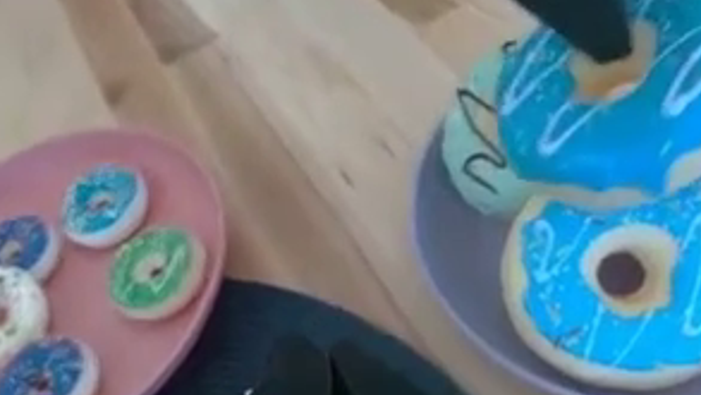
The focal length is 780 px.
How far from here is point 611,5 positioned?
259 mm

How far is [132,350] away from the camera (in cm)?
34.3

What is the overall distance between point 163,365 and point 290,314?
6.7 centimetres

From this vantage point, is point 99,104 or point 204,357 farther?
point 99,104

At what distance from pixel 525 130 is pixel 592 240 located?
49mm

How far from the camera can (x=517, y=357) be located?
0.30 metres

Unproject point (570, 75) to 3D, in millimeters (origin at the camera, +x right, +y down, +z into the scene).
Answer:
(73, -41, 276)

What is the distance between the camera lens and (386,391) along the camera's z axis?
3.44 inches

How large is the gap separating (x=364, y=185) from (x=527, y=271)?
122mm

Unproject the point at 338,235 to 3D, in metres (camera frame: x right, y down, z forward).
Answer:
(-0.007, 0.019, 0.379)

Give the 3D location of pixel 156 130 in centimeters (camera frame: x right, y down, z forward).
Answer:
(-11.6, -4.0, 45.6)

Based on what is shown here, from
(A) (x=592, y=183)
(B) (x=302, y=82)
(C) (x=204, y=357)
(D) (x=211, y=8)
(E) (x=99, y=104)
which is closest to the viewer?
(A) (x=592, y=183)

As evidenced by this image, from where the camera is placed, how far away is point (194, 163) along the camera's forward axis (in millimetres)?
387

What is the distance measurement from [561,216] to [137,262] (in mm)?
192

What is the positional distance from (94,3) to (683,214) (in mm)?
434

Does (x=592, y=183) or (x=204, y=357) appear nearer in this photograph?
(x=592, y=183)

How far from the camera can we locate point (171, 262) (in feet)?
1.15

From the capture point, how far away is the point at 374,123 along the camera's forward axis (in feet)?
1.38

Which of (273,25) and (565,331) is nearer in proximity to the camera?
(565,331)

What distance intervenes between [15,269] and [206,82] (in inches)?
6.66

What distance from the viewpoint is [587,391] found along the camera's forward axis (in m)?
0.29

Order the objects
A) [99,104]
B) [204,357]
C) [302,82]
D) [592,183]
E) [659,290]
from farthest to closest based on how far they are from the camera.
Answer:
[99,104] > [302,82] > [204,357] > [659,290] > [592,183]

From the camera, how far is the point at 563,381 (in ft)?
0.97
